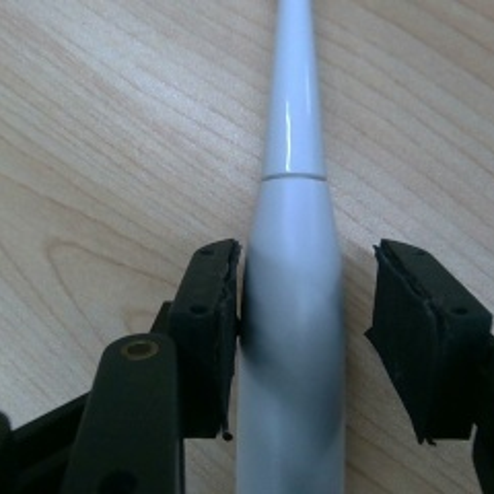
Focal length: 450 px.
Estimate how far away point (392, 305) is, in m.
0.086
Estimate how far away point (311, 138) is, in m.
0.093
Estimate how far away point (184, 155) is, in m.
0.120
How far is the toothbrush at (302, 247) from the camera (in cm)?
9.2
